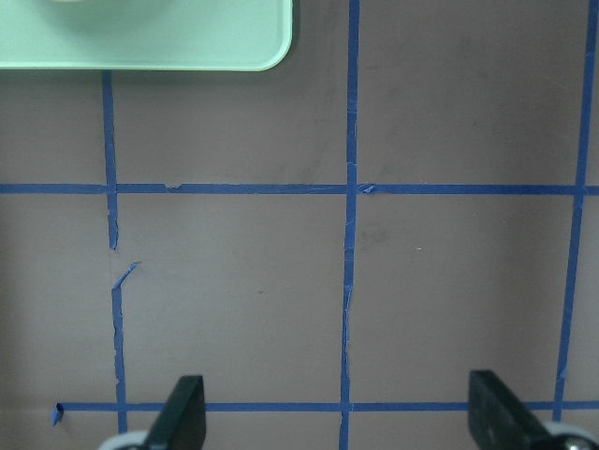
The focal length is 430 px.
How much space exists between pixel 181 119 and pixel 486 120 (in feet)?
0.989

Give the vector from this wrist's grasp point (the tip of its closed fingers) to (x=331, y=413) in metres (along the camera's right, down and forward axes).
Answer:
(0.022, 0.146, 0.312)

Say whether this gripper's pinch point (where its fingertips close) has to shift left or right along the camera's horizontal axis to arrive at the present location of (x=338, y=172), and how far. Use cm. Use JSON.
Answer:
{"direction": "right", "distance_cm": 2.6}

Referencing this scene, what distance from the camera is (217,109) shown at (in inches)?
16.76

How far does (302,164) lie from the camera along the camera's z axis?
435 millimetres

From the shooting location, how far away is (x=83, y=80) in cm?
41.9

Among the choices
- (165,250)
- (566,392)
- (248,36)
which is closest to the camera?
(248,36)

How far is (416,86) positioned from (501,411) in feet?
1.188

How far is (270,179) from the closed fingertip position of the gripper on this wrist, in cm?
29.8

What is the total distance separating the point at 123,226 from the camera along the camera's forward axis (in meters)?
0.440

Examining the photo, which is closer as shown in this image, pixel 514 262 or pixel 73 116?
pixel 73 116

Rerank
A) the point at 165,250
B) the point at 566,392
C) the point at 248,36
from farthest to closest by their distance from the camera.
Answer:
1. the point at 566,392
2. the point at 165,250
3. the point at 248,36

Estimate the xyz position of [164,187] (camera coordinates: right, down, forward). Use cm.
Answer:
(-13.7, -3.9, 43.5)

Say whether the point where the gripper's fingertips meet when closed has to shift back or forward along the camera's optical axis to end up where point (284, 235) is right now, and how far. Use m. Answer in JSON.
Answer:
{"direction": "forward", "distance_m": 0.284}

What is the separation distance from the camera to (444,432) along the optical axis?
1.569 feet

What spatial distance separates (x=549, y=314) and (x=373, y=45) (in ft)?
1.095

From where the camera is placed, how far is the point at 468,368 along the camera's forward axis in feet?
1.536

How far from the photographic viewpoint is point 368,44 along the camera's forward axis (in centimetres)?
41.9

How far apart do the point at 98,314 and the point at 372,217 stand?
0.301 metres

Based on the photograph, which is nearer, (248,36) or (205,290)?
(248,36)

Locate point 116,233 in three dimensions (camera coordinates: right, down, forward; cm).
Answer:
(-18.7, 0.8, 44.1)

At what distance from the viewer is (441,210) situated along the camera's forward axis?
0.443 meters

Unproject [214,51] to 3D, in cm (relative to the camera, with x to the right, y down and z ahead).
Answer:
(-8.3, -16.8, 41.7)

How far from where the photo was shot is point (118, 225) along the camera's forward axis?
44.0cm

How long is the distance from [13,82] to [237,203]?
0.245 metres

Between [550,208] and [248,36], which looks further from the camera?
[550,208]

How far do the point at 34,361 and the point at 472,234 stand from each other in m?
0.478
